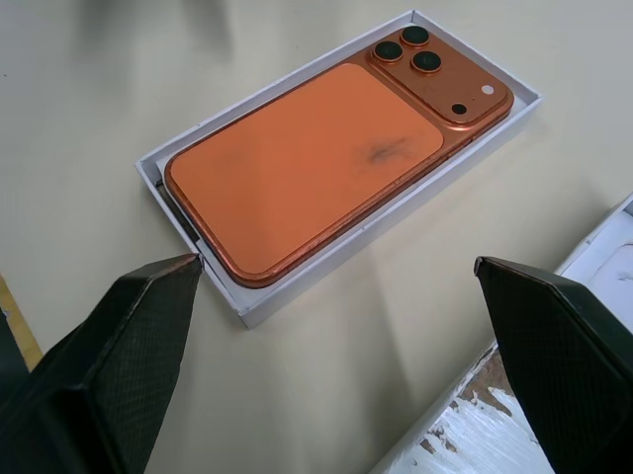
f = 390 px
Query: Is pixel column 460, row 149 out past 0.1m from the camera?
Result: Yep.
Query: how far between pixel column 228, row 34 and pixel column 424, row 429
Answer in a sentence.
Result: They're about 0.246m apart.
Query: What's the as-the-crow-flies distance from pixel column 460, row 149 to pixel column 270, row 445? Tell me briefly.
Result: Around 0.146m.
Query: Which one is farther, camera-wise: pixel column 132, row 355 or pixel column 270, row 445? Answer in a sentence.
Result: Pixel column 270, row 445 is further away.
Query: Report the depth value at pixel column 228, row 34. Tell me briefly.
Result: Estimated at 0.249m.
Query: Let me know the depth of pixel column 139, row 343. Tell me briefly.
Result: Close to 0.065m.
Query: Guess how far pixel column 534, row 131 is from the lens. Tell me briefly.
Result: Around 0.199m.
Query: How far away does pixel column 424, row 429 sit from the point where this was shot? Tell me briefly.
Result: 0.124m from the camera.
